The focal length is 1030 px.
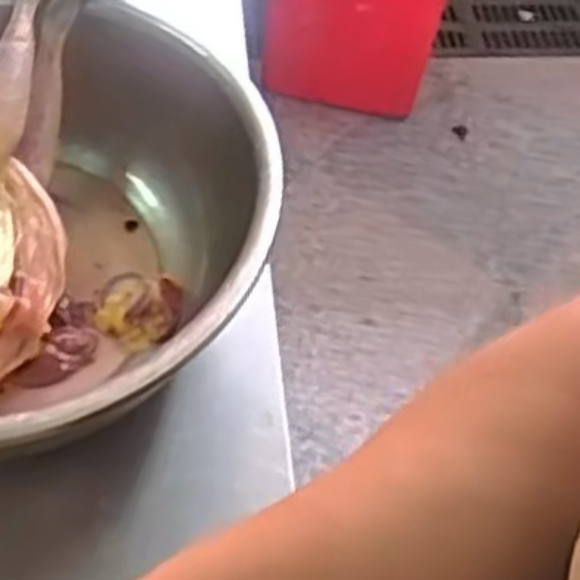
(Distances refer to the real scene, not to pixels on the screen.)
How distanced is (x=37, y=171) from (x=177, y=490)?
0.236m

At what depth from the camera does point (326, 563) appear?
0.362 m

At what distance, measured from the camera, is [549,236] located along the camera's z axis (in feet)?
5.988

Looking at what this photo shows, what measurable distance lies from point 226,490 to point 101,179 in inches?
10.19

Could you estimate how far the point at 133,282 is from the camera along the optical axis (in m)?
0.717

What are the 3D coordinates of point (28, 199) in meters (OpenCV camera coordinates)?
(-0.178, -0.060, 0.684)

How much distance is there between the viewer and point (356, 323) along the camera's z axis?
1.690 meters

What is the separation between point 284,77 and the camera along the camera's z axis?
6.550ft

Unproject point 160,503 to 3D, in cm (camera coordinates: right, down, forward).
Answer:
(-8.4, 13.4, 67.2)

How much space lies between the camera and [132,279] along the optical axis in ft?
2.362

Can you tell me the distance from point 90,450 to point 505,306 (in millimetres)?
1146

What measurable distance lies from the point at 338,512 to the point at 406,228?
1.472 metres

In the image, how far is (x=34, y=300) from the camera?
66.0cm

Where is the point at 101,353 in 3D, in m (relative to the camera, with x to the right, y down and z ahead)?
(-0.126, 0.042, 0.687)

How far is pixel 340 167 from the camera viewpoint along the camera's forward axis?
6.201 ft

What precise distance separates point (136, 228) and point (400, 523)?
1.437 ft

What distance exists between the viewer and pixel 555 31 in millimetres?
2157
